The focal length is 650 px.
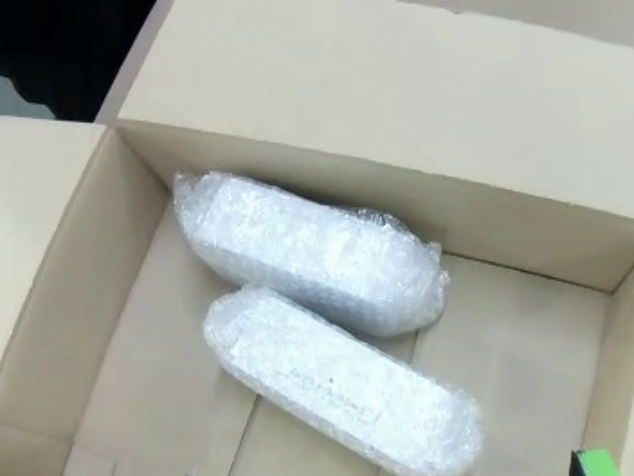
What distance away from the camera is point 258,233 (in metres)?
0.397

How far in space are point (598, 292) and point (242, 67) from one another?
0.286 m

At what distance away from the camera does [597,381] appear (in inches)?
15.51

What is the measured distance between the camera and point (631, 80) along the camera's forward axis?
36.4 cm

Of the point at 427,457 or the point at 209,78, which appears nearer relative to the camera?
the point at 427,457

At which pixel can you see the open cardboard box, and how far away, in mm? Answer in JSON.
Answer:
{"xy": [386, 109], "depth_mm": 384}

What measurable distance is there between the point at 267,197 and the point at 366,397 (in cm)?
13.9

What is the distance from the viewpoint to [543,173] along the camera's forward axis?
0.352 m

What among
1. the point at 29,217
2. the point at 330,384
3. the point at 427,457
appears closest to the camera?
the point at 427,457

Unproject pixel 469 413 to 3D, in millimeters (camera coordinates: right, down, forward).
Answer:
(83, 95, 340)

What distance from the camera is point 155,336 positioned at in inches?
18.18

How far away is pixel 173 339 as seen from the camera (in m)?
0.459

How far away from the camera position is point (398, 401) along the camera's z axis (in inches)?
13.42

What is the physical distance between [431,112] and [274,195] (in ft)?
0.356

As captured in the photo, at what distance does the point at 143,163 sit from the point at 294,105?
135 mm

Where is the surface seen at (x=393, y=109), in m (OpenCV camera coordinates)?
(0.045, -0.077, 0.383)

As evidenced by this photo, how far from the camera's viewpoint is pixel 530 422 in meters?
0.395

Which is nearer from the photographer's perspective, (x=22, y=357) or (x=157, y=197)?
(x=22, y=357)
